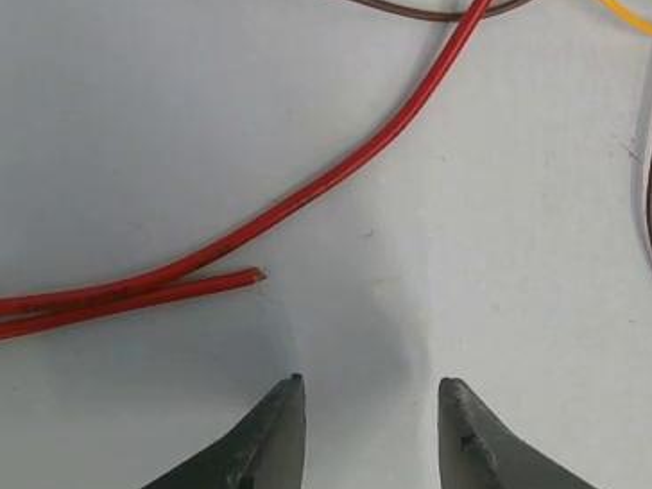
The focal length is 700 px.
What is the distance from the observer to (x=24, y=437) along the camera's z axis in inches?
5.41

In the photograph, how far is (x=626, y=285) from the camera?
0.567 feet

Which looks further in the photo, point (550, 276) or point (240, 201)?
point (550, 276)

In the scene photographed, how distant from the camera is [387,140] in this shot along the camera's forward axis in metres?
0.146

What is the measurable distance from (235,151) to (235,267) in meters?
0.023

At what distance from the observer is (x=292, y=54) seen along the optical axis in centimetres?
14.2

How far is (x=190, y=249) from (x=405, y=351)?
5.3 centimetres

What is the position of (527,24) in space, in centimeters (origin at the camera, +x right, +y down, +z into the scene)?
(4.4, -4.8, 15.5)

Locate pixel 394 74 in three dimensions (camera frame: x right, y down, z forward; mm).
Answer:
(14, -35, 148)

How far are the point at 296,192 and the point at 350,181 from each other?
12 mm

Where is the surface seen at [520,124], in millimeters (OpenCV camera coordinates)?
(44, -27, 158)

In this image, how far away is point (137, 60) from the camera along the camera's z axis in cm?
13.4

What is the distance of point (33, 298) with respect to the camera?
13.3 cm

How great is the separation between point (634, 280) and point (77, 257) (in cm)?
13.1

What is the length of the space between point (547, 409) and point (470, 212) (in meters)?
0.056

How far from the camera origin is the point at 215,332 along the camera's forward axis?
0.145 meters

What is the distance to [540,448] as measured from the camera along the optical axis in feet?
0.567

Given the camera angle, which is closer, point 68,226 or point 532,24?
point 68,226

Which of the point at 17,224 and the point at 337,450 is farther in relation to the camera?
the point at 337,450

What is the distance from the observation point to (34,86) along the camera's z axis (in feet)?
0.427

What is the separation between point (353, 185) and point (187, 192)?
3.4cm
